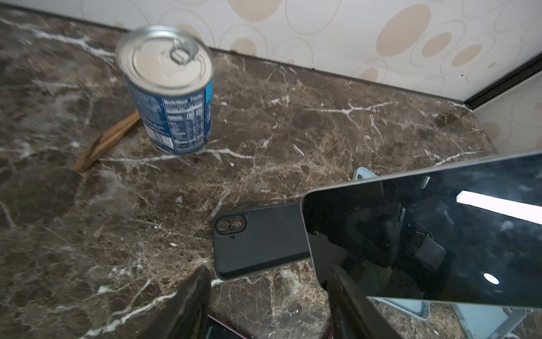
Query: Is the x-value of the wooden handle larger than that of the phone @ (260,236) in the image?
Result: no
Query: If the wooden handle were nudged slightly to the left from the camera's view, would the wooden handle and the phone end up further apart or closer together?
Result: further apart
